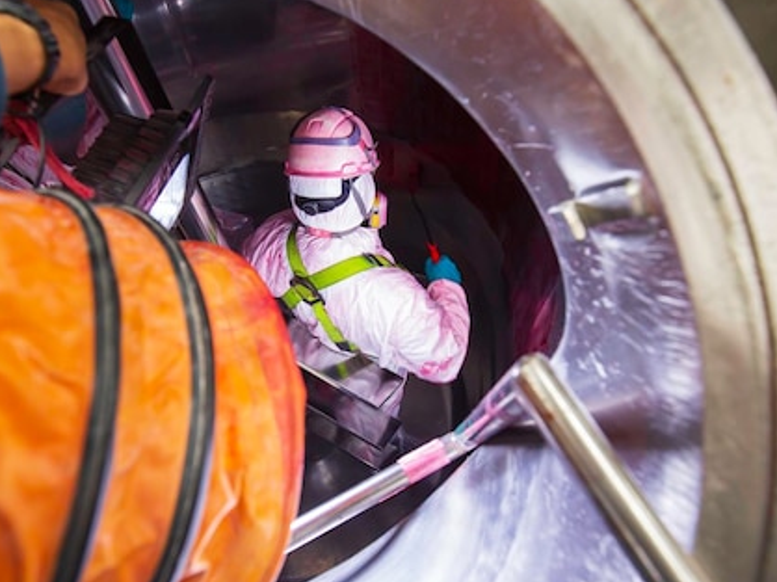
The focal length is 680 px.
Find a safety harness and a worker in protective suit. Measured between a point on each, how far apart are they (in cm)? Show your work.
Safety harness: pixel (322, 281), depth ≈ 166.7 cm
Worker in protective suit: pixel (355, 259), depth ≈ 165.0 cm
Offset across the image ≈ 9.7 cm
Depth offset = 166.7 − 165.0 = 1.7 cm
Total distance = √(offset across the image² + depth offset²) = √(9.7² + 1.7²) = 9.8 cm
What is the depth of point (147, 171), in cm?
108.9
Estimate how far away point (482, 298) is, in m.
2.00
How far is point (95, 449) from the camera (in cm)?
57.8
